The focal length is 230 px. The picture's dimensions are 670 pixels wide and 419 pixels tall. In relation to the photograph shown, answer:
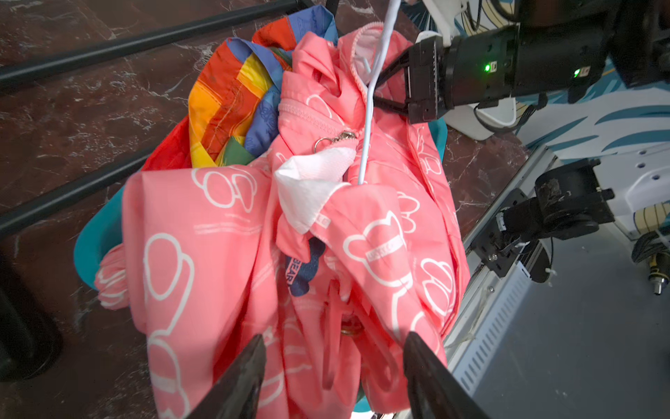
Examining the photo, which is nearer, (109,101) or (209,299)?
(209,299)

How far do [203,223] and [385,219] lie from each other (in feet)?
0.29

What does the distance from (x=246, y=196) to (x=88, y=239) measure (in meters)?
0.13

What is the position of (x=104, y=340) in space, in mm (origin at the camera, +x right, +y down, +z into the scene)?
(-224, 121, 228)

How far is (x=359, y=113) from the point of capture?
8.26 inches

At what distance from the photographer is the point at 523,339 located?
14.50 inches

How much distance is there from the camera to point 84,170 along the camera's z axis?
277 mm

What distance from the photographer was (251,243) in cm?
12.8

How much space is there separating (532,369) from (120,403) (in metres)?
0.52

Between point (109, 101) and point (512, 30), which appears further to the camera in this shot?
point (109, 101)

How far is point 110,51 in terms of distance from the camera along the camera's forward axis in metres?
0.31

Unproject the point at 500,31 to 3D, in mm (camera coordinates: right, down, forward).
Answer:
(143, -142, 200)

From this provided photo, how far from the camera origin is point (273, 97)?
0.24m

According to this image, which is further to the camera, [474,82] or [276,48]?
[276,48]

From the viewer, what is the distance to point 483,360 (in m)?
0.34

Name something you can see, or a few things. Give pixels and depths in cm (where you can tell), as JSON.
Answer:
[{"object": "pink jacket", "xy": [202, 254], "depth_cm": 11.2}, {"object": "white hanger", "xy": [365, 138]}, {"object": "pink clothespin", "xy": [330, 348]}]

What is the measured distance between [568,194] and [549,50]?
233 millimetres

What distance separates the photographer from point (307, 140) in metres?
0.21
